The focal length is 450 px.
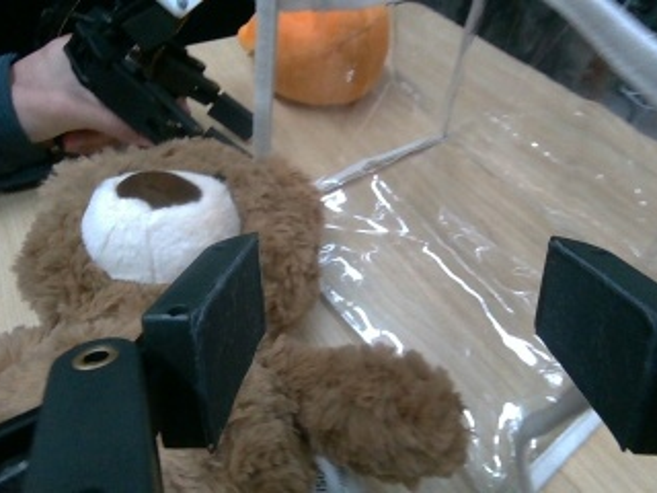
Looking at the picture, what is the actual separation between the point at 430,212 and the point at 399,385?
0.221 metres

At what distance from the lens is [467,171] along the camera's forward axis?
1.270 feet

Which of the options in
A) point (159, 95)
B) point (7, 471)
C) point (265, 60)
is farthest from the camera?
point (159, 95)

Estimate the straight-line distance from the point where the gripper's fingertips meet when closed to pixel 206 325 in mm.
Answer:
53

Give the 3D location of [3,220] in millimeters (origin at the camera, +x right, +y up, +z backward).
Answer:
(-235, 19, -337)

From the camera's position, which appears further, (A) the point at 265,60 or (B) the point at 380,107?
(B) the point at 380,107

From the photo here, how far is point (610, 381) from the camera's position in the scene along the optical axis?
0.074 meters

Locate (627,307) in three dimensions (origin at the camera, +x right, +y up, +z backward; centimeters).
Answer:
(4.9, -1.0, -7.0)

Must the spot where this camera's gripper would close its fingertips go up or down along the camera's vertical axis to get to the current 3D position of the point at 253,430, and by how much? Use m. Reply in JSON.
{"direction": "down", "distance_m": 0.056}

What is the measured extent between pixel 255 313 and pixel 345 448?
92 mm

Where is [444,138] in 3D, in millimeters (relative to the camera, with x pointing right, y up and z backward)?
(111, 103, -419)

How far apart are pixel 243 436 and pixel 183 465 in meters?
0.022

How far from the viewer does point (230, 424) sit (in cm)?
15.2

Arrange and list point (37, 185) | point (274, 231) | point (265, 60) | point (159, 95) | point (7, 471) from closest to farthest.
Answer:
point (7, 471) < point (274, 231) < point (265, 60) < point (159, 95) < point (37, 185)

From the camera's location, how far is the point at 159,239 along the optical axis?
180mm

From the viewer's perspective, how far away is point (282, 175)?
25.3 cm

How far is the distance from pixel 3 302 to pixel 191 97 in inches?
7.83

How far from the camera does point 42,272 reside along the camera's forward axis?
19.5cm

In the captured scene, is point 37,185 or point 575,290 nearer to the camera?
point 575,290

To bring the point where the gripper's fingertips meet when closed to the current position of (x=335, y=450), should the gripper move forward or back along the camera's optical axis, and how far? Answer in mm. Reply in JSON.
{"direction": "forward", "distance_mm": 57}

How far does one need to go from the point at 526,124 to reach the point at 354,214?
0.743ft

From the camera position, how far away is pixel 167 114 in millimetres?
310

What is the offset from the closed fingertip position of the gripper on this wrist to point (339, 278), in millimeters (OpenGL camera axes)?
(-8, -15, -196)

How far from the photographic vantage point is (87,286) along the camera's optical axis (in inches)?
7.51

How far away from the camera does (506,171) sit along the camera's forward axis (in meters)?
0.389

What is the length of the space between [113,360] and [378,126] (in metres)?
0.394

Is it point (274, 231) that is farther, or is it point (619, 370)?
point (274, 231)
